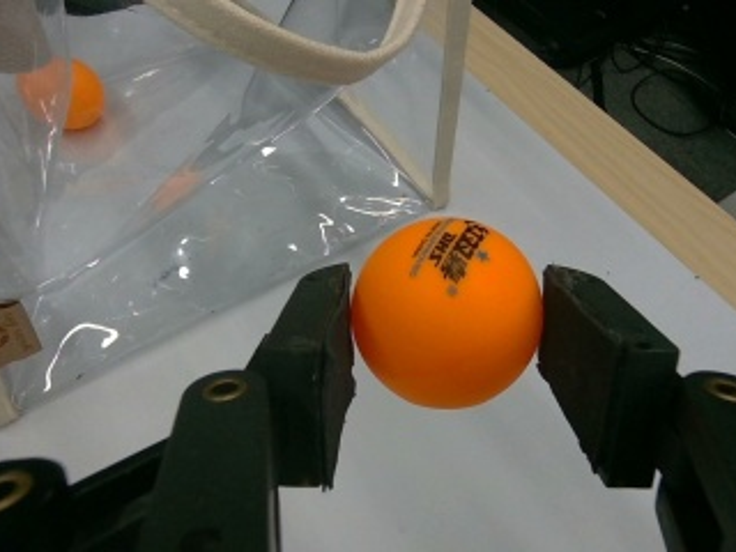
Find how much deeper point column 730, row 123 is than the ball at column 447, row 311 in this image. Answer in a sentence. The extra depth of point column 730, row 123 over the ball at column 447, row 311 is 129.7 cm.
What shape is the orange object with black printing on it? It is round, like a sphere.
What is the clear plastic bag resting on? It is resting on a white surface with a wooden edge.
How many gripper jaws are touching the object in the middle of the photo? Two gripper jaws are touching it.
